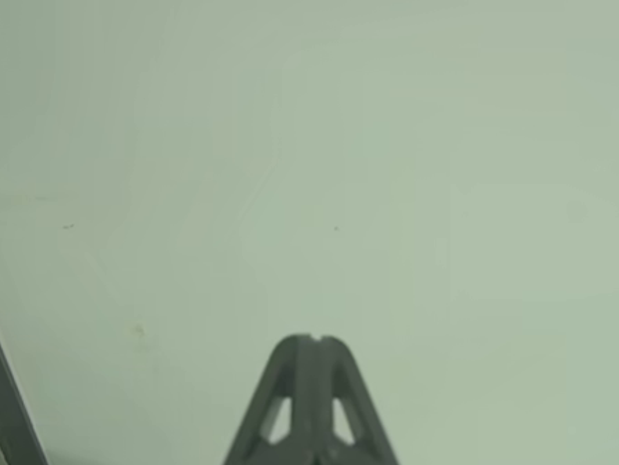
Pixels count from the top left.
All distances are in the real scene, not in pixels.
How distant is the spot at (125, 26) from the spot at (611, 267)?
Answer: 476 mm
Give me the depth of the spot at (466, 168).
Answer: 598 mm
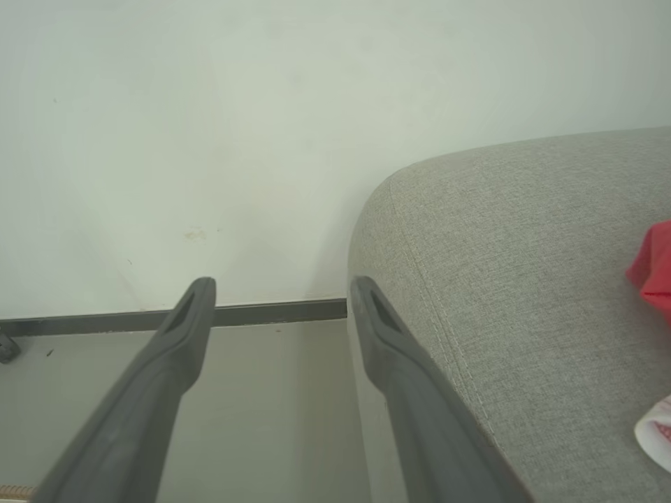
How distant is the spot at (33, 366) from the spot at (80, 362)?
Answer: 101 mm
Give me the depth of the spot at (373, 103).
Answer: 408 mm
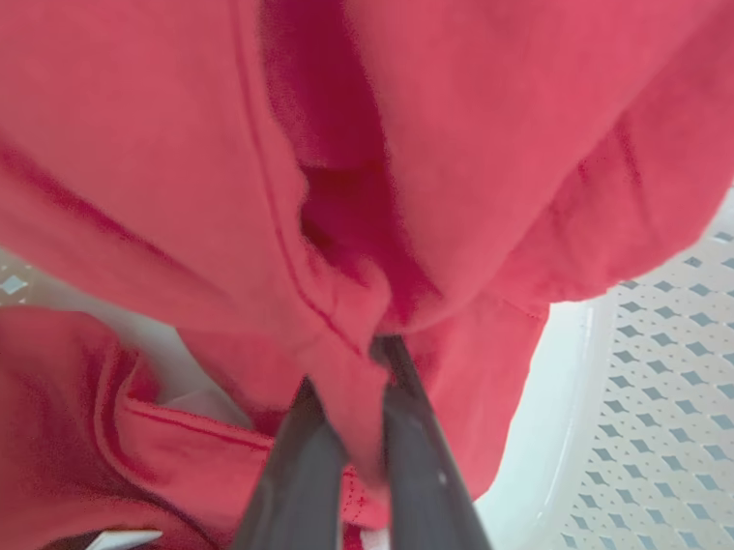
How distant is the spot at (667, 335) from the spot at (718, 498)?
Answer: 66 mm
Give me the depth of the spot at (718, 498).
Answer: 169 mm
